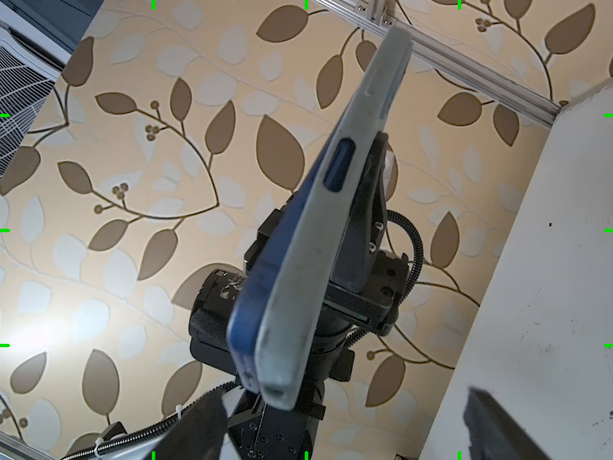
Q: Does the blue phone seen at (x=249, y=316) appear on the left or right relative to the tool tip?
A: left
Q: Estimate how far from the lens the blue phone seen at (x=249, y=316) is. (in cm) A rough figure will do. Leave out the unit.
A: 8
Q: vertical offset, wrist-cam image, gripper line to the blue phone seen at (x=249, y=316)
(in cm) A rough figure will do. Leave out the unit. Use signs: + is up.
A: +3
